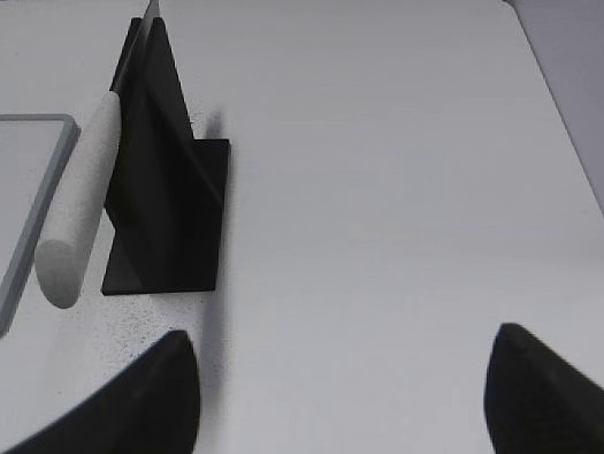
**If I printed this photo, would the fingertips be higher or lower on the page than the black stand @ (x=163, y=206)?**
lower

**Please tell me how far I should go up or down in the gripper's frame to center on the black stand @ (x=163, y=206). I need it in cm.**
5.3 centimetres down

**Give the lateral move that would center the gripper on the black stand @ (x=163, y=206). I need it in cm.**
11.7 centimetres left

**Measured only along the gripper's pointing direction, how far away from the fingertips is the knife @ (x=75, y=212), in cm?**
14.0 centimetres

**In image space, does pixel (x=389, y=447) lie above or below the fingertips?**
below

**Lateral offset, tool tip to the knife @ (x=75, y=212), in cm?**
11.7 centimetres left

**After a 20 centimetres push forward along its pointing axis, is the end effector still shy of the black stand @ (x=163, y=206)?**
yes

